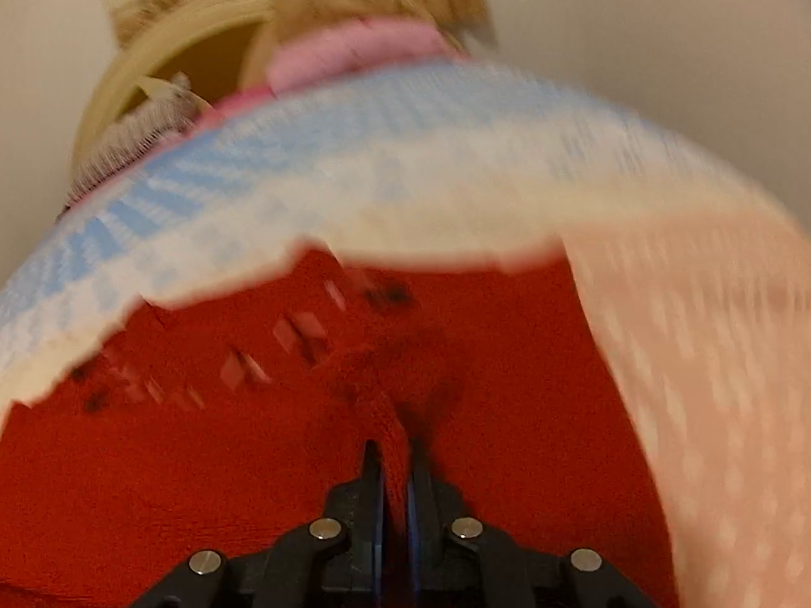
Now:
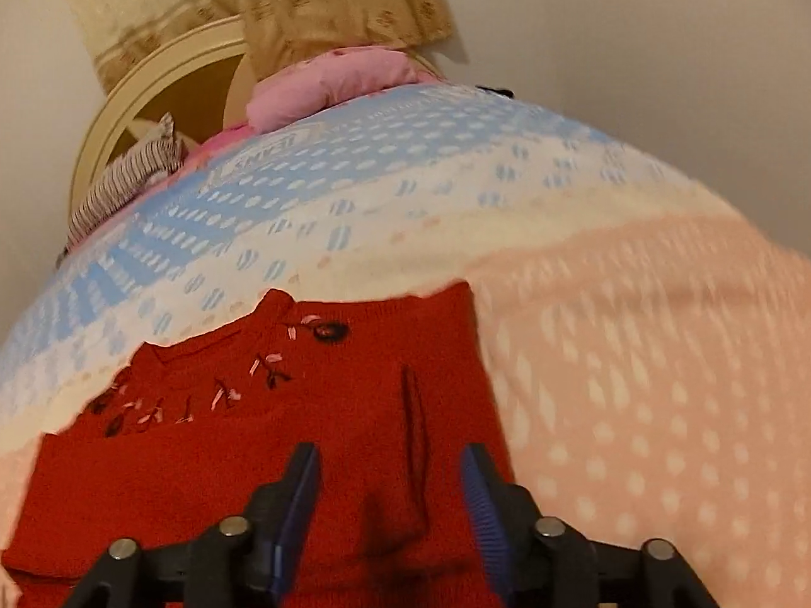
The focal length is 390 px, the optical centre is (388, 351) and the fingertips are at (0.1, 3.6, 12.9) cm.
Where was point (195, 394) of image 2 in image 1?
[204, 364]
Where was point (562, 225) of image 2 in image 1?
[645, 205]
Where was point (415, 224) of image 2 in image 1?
[477, 187]
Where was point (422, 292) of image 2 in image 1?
[504, 262]
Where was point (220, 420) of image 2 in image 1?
[240, 396]
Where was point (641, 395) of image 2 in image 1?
[761, 401]
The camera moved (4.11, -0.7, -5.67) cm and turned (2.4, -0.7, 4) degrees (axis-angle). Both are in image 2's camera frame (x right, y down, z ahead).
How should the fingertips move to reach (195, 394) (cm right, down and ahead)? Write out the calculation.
Same point in image 1: (204, 364)
Lens distortion: too large to triangulate
Depth by eye ≈ 26.5 cm
Right of the camera ≈ -14.5 cm
Down from the camera ≈ 3.2 cm
From the fingertips = (right, down, depth) - fingertips = (-14.5, 3.2, 26.5) - (0.1, 3.6, 12.9) = (-14.6, -0.4, 13.6) cm
Between the fingers? no
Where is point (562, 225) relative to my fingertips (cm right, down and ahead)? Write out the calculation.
Same point in image 1: (645, 205)
Lens distortion: too large to triangulate
Depth by eye ≈ 28.0 cm
Right of the camera ≈ 14.0 cm
Down from the camera ≈ -10.1 cm
From the fingertips = (right, down, depth) - fingertips = (14.0, -10.1, 28.0) - (0.1, 3.6, 12.9) = (13.9, -13.7, 15.1) cm
Between the fingers? no
